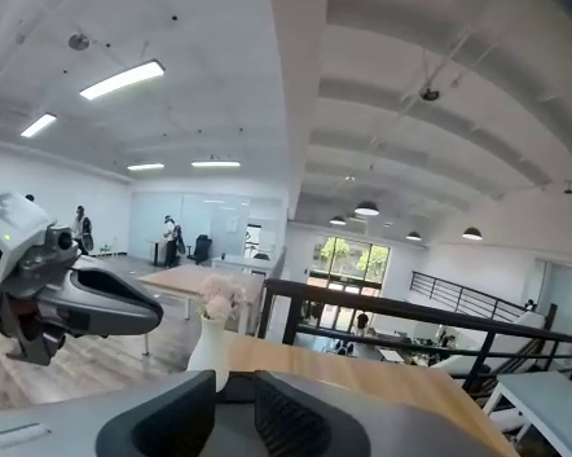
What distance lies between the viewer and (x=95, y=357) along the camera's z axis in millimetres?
909

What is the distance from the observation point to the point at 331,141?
440.5cm

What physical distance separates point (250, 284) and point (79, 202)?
18.276 feet

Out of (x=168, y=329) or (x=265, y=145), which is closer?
(x=168, y=329)

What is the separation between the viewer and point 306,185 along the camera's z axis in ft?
20.20

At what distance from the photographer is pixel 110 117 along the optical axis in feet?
10.20

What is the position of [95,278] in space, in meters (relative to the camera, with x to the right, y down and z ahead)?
(-0.192, 0.043, 0.134)

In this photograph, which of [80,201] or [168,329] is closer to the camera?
[168,329]

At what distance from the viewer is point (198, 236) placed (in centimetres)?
529.8

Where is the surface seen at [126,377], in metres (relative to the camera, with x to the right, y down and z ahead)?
(-1.196, 1.130, 0.892)

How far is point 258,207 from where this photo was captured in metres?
5.66

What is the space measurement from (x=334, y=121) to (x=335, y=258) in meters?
4.06

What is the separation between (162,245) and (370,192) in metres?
6.60

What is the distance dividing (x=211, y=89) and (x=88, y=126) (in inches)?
133.09

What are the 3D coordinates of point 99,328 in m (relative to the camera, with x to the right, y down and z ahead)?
(-0.152, 0.078, 0.100)

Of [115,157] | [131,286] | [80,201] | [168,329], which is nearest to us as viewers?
[131,286]

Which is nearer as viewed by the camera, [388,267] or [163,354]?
[163,354]

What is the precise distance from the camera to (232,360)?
58.5 centimetres

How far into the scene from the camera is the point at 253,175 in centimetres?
556.6

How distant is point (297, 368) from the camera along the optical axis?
64.8 cm

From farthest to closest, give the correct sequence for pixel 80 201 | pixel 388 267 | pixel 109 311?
pixel 388 267 → pixel 80 201 → pixel 109 311

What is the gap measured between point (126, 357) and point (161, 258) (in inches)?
173.31

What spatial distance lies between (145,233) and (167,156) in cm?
259.2
